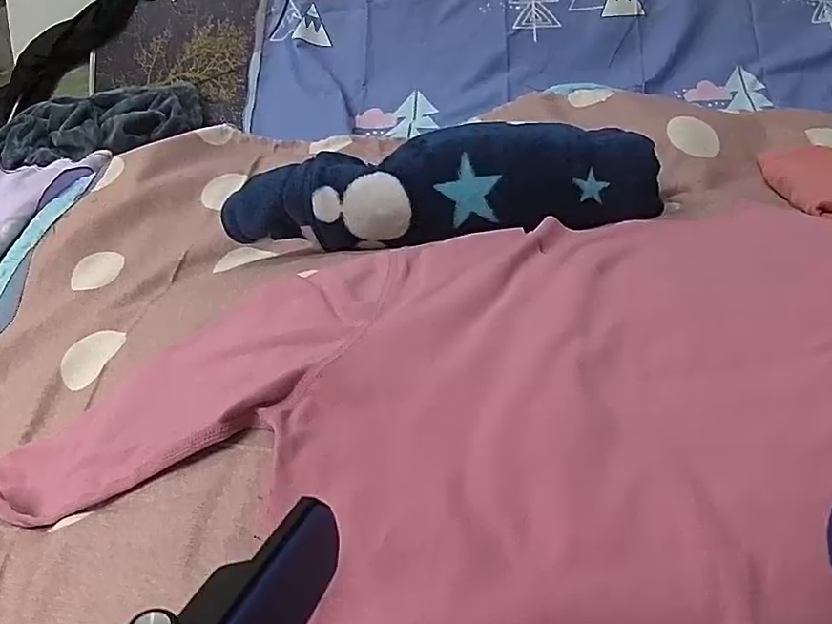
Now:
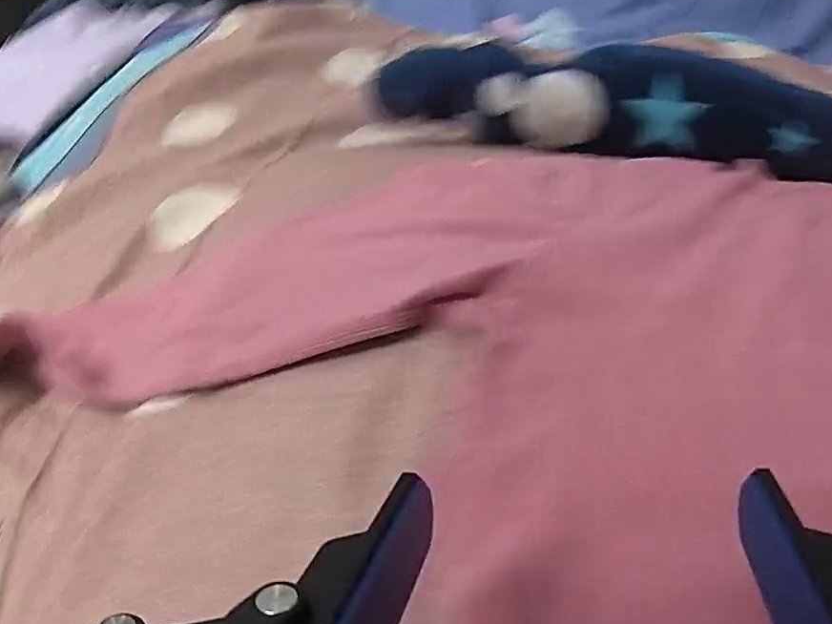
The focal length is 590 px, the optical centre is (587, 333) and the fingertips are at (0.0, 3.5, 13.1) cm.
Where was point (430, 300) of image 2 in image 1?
[248, 409]
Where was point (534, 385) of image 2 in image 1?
[317, 469]
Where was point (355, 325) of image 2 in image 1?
[195, 438]
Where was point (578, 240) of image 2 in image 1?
[374, 334]
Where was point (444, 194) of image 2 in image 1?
[277, 309]
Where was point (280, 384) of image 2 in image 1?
[149, 492]
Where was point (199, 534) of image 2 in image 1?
[97, 612]
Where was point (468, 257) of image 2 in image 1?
[276, 367]
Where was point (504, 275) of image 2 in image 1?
[305, 377]
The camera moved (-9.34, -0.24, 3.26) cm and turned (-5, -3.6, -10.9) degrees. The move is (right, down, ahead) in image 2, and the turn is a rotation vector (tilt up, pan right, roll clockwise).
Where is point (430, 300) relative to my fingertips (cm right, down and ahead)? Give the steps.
In image 1: (248, 409)
Lens distortion: too large to triangulate
Depth ≈ 24.2 cm
Right of the camera ≈ -6.6 cm
Down from the camera ≈ -1.4 cm
From the fingertips = (right, down, depth) - fingertips = (-6.6, -1.4, 24.2) - (0.0, 3.5, 13.1) = (-6.6, -4.9, 11.1) cm
Between the fingers? no
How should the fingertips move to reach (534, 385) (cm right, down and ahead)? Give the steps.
In image 1: (317, 469)
Lens distortion: too large to triangulate
Depth ≈ 22.1 cm
Right of the camera = (x - centre x) · depth / focal length = (534 - 587) · 22.1 / 590 = -2.0 cm
Down from the camera = (y - centre y) · depth / focal length = (385 - 333) · 22.1 / 590 = 1.9 cm
From the fingertips = (right, down, depth) - fingertips = (-2.0, 1.9, 22.1) - (0.0, 3.5, 13.1) = (-2.0, -1.6, 9.0) cm
Between the fingers? no
